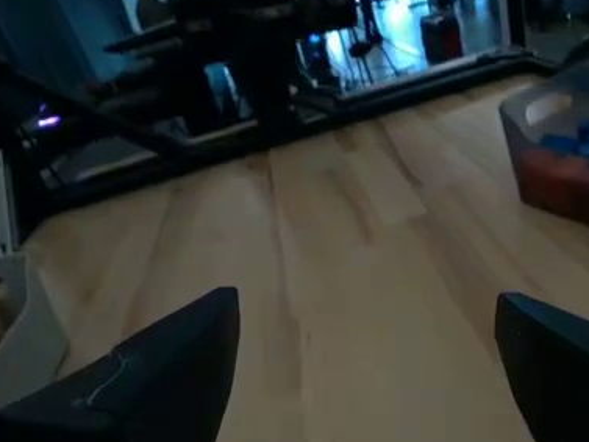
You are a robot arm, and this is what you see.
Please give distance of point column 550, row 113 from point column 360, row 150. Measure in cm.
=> ~24 cm
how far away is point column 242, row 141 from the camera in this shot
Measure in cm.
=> ~74 cm
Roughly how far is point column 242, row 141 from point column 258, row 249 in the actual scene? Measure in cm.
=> ~30 cm
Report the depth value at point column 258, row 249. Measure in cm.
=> ~48 cm
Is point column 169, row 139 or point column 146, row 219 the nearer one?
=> Point column 146, row 219
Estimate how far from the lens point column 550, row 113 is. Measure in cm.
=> ~43 cm
